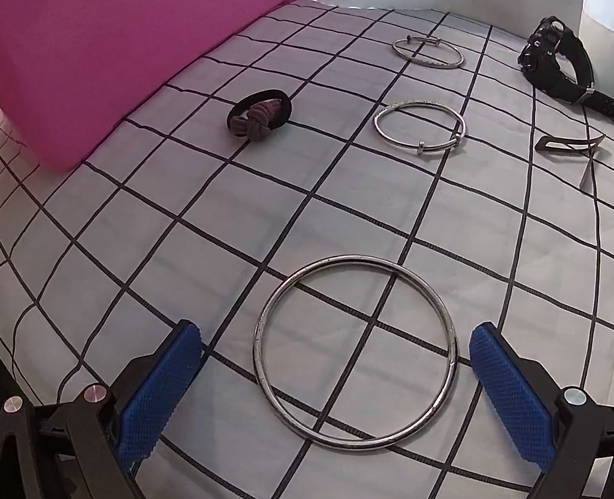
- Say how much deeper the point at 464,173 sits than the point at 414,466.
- 5.8 centimeters.
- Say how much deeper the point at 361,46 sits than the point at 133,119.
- 2.8 centimeters.
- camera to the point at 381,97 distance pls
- 18.1 centimeters.
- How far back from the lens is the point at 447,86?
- 18.6 centimeters.
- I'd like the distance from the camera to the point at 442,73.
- 19.4 centimeters.
